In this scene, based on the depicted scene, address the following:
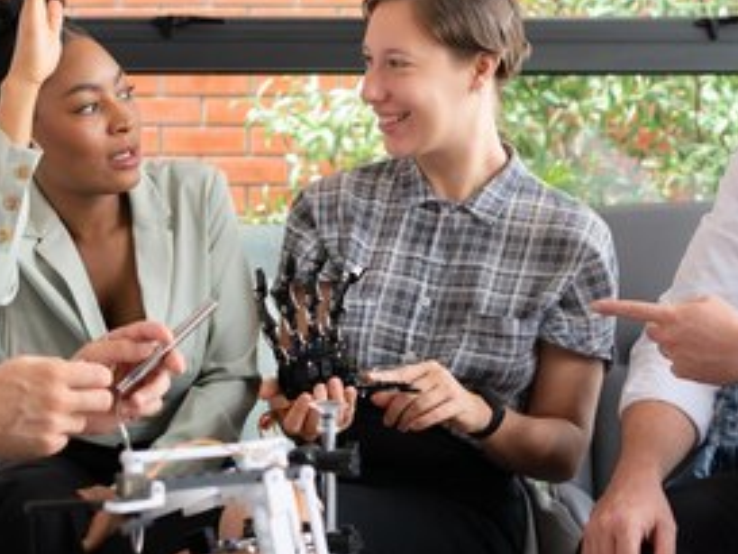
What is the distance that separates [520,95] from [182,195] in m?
1.31

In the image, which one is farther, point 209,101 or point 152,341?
point 209,101

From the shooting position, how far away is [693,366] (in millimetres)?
2515

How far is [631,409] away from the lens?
9.06ft

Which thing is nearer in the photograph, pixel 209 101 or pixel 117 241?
pixel 117 241

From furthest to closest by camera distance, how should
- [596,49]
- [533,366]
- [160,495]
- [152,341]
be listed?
1. [596,49]
2. [533,366]
3. [152,341]
4. [160,495]

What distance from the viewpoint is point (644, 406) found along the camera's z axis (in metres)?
2.74

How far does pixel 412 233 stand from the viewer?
2974 millimetres

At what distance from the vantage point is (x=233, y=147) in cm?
427

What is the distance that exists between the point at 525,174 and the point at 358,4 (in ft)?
4.23

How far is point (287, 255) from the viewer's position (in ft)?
9.97

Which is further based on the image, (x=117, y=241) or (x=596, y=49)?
(x=596, y=49)

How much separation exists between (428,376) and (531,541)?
1.39 ft

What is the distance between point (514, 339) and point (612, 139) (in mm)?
1495

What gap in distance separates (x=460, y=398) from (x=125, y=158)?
29.3 inches

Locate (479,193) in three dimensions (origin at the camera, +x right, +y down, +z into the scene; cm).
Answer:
(17, -13, 297)

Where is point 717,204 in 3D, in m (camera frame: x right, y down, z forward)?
(0.53, -0.11, 2.96)

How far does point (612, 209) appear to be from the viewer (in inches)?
130

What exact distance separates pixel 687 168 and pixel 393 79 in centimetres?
151

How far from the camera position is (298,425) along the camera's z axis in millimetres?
2433

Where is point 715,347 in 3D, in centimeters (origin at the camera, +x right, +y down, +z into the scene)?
(44, 9, 248)

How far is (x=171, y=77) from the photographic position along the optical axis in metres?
4.23

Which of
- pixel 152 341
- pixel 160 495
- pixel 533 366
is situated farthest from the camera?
pixel 533 366
